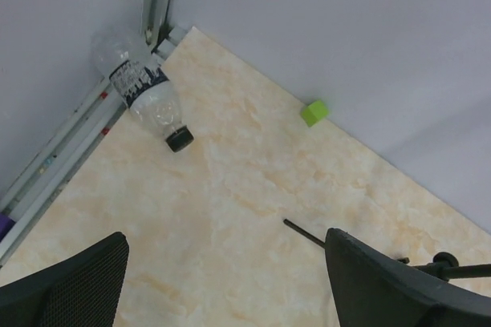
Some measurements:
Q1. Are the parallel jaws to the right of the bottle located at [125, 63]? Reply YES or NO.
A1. YES

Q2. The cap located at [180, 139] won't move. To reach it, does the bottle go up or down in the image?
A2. down

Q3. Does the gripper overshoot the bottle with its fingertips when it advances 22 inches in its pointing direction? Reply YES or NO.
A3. YES

